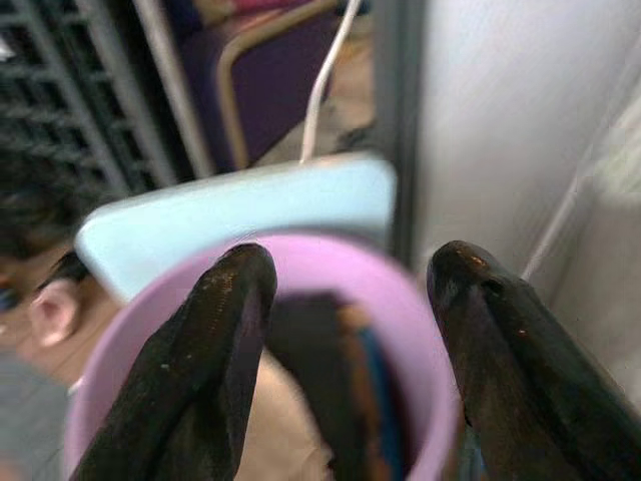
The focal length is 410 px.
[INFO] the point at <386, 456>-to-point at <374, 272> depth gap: 79 mm
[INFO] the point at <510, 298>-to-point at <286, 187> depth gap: 396 mm
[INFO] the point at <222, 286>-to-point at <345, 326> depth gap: 396 mm
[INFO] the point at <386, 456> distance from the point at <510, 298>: 362 mm
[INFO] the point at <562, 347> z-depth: 63 mm
